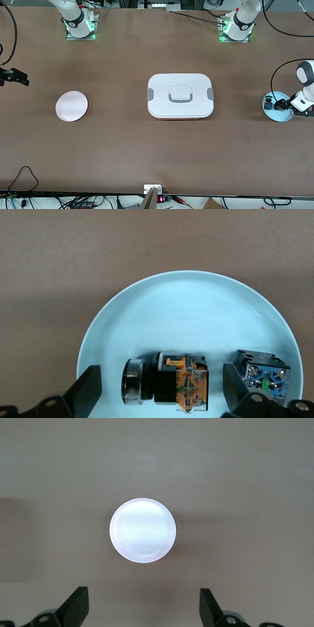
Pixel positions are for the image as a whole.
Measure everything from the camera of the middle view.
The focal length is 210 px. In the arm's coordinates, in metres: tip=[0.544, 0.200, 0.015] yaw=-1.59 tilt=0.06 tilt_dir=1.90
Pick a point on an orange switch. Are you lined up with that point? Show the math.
Orange switch: pixel (173, 380)
Spot straight below the gripper: (162, 369)
Offset right in the picture ≈ 0.008 m
Offset up in the picture ≈ -0.005 m
Picture right, in the arm's axes = (cos(yaw), sin(yaw)) = (cos(-1.59), sin(-1.59)) = (-0.019, -1.000)
Picture up, in the arm's axes = (-sin(yaw), cos(yaw)) = (1.000, -0.019)
Move = offset right · picture right + offset up · picture up = 0.008 · (-0.019, -1.000) + (-0.005) · (1.000, -0.019) = (-0.005, -0.008) m
New position = tip + move = (0.544, 0.200) + (-0.005, -0.008) = (0.539, 0.192) m
Distance to move = √((-0.005)² + (-0.008)²) = 0.009 m
Lined up (within 0.02 m)? 0.009 < 0.02, so yes
